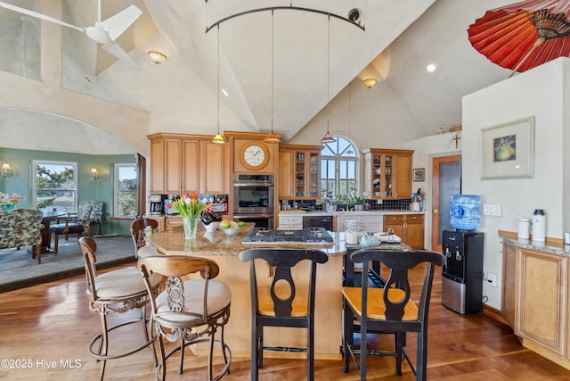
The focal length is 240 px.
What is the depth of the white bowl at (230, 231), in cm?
243.3
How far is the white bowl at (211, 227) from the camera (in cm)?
260.7
